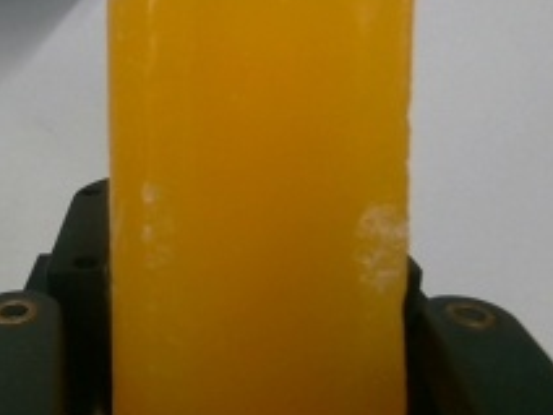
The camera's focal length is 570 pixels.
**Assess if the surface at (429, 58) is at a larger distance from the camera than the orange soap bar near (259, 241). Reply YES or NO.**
YES.

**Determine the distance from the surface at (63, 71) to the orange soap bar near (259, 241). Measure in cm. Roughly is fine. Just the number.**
17

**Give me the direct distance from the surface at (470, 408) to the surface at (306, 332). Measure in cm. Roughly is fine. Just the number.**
2

